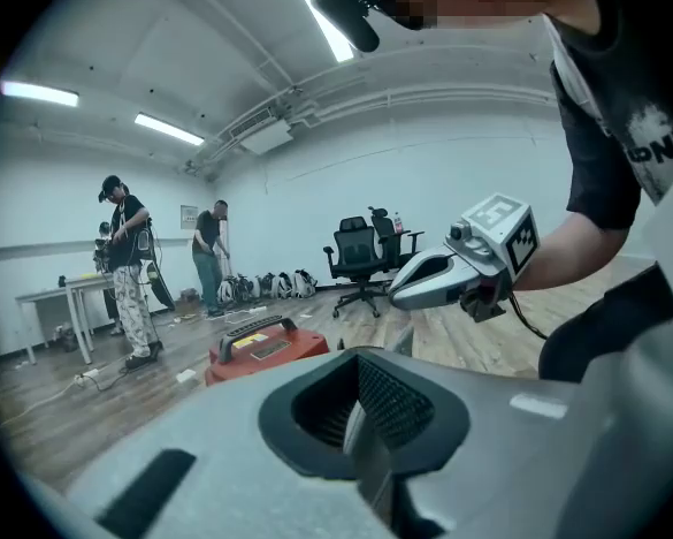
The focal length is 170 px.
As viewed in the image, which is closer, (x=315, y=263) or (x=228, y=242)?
(x=315, y=263)

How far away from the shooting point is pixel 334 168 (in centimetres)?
287.4

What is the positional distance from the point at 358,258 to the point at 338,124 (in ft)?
8.717

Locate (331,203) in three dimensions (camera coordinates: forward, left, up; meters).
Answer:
(2.975, 0.091, 1.177)

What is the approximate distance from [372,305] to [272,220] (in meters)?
2.828

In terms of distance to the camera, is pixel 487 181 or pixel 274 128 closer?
pixel 487 181

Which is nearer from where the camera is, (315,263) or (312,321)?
(312,321)

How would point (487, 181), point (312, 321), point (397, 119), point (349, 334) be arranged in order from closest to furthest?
point (349, 334), point (312, 321), point (487, 181), point (397, 119)

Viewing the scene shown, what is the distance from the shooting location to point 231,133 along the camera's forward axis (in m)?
2.450

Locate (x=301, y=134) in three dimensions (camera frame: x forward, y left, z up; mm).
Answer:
(2981, 742, 2732)

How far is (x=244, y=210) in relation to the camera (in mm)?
3710

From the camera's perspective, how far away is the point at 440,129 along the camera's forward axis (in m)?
2.121

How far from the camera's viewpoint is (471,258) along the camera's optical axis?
163 mm

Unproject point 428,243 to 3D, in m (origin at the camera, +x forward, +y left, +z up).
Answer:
(2.511, -1.450, 0.412)

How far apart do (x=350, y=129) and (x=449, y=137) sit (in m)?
1.737

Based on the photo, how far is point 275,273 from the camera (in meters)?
3.547

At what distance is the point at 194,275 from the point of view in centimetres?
376.6

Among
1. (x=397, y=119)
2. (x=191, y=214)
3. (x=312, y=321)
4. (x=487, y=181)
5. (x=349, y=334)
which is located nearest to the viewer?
(x=349, y=334)

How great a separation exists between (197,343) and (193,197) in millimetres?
4224

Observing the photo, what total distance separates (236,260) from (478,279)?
458.9cm

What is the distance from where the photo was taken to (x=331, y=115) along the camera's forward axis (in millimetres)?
2437

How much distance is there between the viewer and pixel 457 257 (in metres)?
0.178

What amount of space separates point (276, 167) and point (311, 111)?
4.534 ft
